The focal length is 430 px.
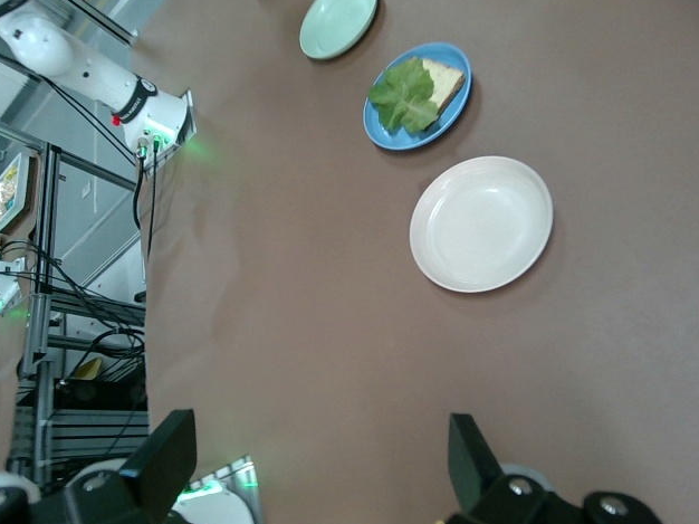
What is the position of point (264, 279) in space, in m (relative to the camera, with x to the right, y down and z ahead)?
(-0.164, 0.035, 0.835)

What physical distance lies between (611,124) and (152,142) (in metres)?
1.088

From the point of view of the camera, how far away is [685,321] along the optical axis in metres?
0.446

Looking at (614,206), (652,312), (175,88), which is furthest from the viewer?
(175,88)

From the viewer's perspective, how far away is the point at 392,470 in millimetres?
579

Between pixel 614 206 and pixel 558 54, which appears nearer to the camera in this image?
pixel 614 206

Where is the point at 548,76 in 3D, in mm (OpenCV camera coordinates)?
(289, -268, 620)

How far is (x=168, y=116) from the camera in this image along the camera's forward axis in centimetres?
116.5

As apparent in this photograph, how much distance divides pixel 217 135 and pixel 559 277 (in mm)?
888

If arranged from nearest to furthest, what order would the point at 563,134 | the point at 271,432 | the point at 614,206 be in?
the point at 614,206
the point at 563,134
the point at 271,432

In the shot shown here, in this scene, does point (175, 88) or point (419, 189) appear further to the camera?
point (175, 88)

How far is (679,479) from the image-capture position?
0.412 m

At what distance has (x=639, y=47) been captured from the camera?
1.832 feet

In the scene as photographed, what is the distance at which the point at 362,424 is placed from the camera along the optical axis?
0.626 metres

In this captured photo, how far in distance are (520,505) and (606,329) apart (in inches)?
18.25

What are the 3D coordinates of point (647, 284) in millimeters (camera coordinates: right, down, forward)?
(333, 25, 475)

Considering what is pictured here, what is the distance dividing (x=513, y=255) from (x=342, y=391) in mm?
322

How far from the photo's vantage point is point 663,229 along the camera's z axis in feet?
1.580

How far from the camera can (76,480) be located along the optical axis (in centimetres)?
10.6

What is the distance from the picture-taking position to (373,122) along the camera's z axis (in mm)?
769

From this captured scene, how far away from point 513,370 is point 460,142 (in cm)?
35.4

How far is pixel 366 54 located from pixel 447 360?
0.623 m
